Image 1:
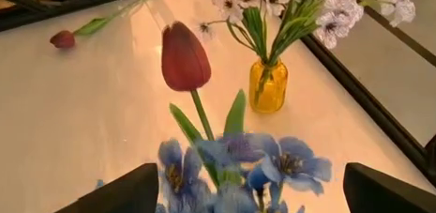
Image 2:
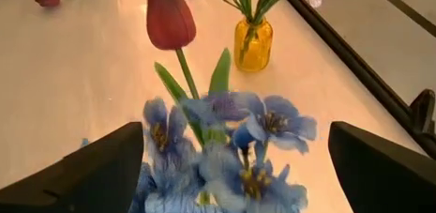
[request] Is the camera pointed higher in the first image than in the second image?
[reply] yes
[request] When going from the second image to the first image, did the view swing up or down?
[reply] up
